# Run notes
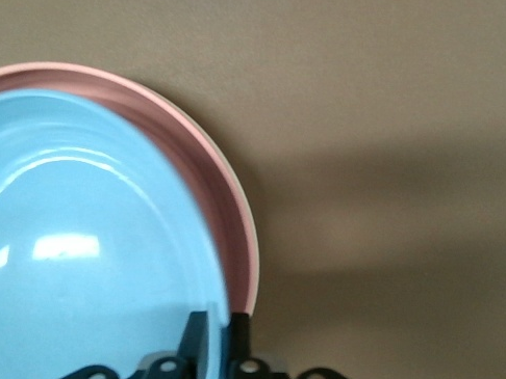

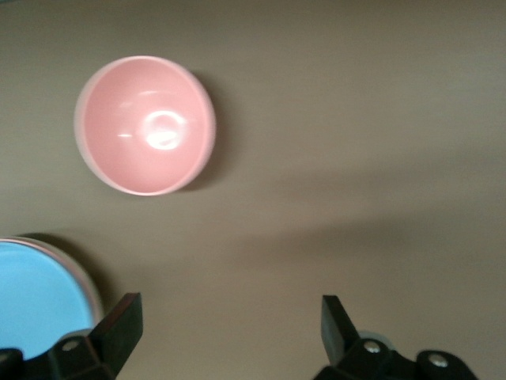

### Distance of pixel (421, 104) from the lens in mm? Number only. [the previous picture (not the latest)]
203

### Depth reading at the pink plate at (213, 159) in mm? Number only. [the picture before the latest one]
162

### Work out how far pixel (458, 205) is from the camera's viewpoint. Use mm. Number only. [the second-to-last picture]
209

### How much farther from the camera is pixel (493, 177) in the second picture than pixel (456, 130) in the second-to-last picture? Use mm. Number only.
134

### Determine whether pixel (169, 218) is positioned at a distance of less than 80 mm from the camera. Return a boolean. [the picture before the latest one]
False

